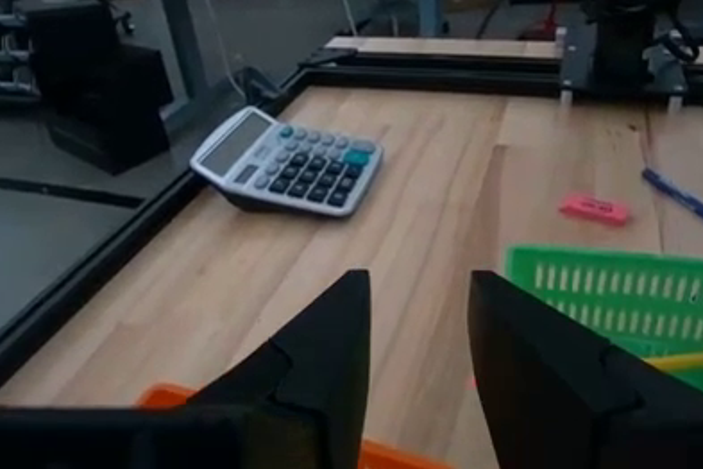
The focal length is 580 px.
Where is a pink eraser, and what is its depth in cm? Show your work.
Pixel: (584, 206)
Opposite edges: (565, 202), (627, 216)
Size in pixels = √((627 - 565)² + (216 - 202)²) = 64 px
True size ≈ 4.7 cm
Depth = focal length × true size / size in pixels = 580 × 4.7 / 64 = 42.6 cm
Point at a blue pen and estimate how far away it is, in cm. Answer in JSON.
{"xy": [652, 178], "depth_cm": 47.7}
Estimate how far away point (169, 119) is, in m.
2.52
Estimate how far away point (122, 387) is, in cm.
33.9
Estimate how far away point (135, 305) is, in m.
0.40
